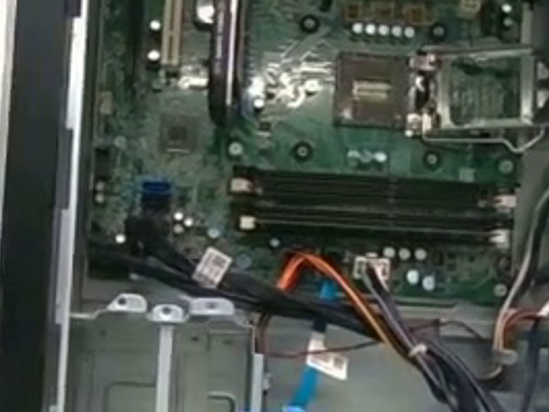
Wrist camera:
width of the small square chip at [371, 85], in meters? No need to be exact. about 0.04 m
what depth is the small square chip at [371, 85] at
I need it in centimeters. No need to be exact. about 48 cm
